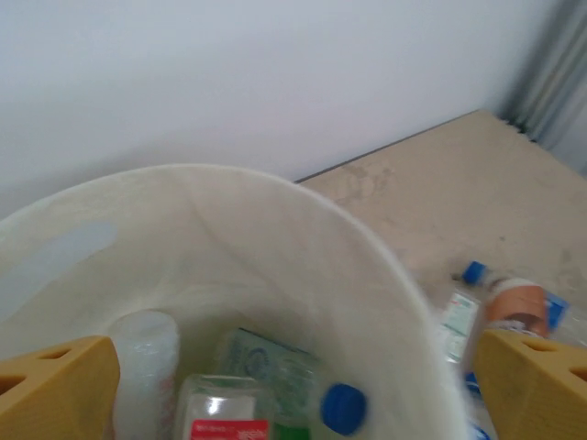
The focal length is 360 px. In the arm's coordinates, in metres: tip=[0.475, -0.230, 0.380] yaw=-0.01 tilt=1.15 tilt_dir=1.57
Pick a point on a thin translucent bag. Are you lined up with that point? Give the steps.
Thin translucent bag: pixel (275, 247)
Where the gripper would land if lowered vertically: below the picture
Offset right in the picture ≈ -0.014 m
Offset up in the picture ≈ 0.112 m
Picture right, in the arm's axes = (cos(yaw), sin(yaw)) = (cos(-0.01), sin(-0.01)) = (1.000, -0.010)
Picture up, in the arm's axes = (-sin(yaw), cos(yaw)) = (0.010, 1.000)
Move = offset right × picture right + offset up × picture up = -0.014 × (1.000, -0.010) + 0.112 × (0.010, 1.000) = (-0.013, 0.112) m
Goal = tip + move = (0.475, -0.230) + (-0.013, 0.112) = (0.462, -0.118) m
Distance to move = √((-0.013)² + 0.112²) = 0.113 m
Lined up (within 0.02 m)? 0.113 ≥ 0.02, so no
